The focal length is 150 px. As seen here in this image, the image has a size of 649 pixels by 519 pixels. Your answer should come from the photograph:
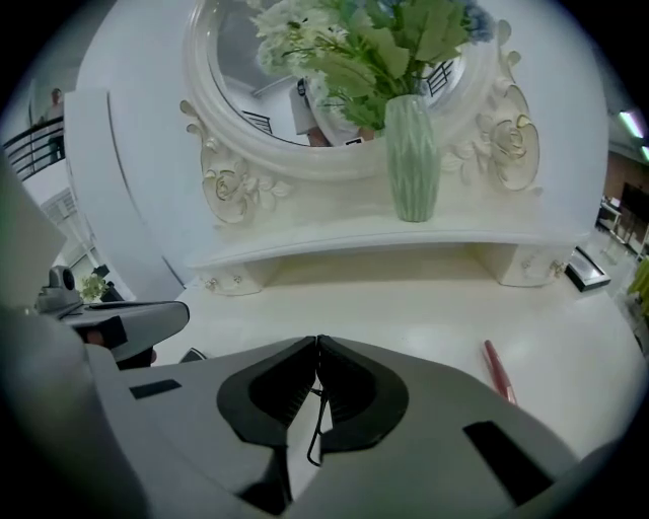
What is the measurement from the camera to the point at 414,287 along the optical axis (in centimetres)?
19.2

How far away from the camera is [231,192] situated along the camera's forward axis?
0.844 ft

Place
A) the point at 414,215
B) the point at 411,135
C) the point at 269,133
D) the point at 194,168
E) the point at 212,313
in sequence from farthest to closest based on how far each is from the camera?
the point at 194,168
the point at 212,313
the point at 269,133
the point at 414,215
the point at 411,135

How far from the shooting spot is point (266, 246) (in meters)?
0.196

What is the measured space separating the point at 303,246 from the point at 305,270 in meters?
0.120

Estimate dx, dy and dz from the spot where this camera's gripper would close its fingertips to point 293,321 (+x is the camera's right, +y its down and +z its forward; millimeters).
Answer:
(-32, 28, 91)

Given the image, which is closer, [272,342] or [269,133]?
[272,342]

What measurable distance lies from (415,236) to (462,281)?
0.122m

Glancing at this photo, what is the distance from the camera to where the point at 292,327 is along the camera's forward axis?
18.9 cm

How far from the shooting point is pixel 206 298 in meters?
0.293

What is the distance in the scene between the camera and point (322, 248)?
0.169 metres

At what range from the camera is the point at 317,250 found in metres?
0.172

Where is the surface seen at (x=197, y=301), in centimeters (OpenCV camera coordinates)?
(-28.9, 9.2, 29.2)

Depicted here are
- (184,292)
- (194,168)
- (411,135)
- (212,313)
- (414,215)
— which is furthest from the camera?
(184,292)

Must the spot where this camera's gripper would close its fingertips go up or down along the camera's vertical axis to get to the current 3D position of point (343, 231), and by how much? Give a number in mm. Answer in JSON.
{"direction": "up", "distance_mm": 88}

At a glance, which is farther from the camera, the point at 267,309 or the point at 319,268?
the point at 319,268

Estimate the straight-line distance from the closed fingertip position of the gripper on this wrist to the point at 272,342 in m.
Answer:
0.103

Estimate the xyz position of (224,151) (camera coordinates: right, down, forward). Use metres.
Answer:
(-0.183, -0.207, 0.222)

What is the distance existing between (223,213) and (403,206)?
35.0 cm

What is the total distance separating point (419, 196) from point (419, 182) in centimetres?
1.3

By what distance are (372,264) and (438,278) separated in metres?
0.106

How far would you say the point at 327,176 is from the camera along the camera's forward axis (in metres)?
0.216

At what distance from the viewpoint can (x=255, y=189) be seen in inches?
10.33

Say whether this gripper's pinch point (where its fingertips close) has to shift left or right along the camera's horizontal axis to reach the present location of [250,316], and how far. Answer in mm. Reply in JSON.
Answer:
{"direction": "left", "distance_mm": 106}

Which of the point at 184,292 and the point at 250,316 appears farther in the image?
the point at 184,292

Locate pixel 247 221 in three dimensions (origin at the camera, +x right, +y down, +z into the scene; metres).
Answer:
(-0.160, -0.087, 0.306)

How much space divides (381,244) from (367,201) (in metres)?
0.114
